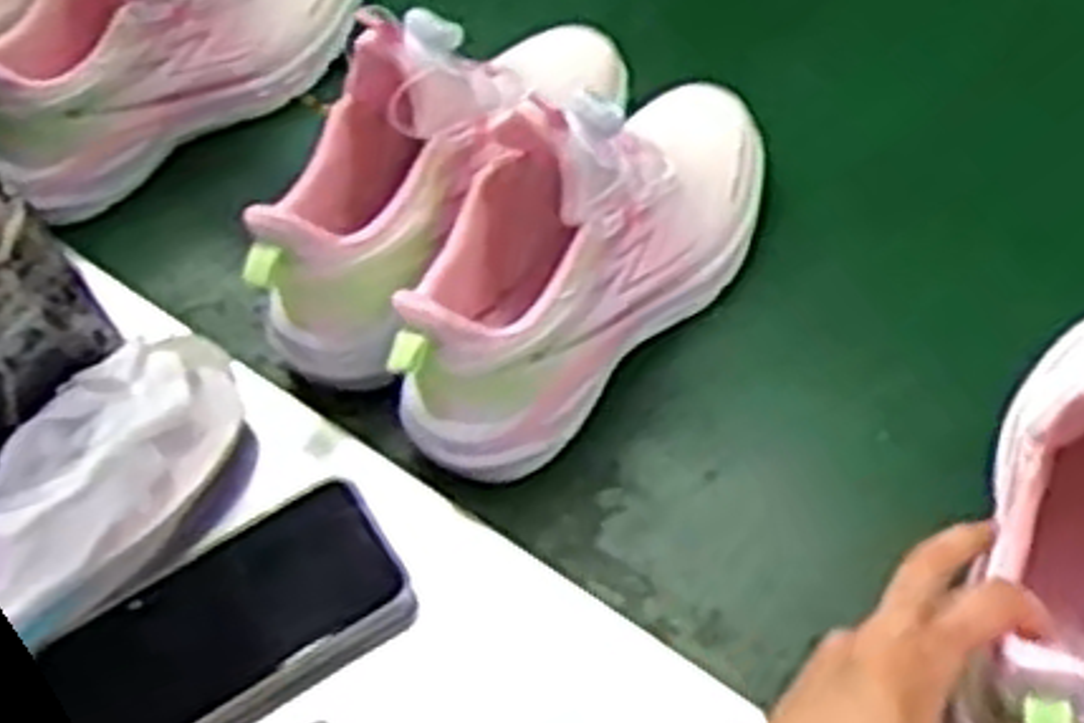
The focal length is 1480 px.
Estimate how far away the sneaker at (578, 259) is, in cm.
71.0
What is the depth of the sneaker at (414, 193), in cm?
74.5
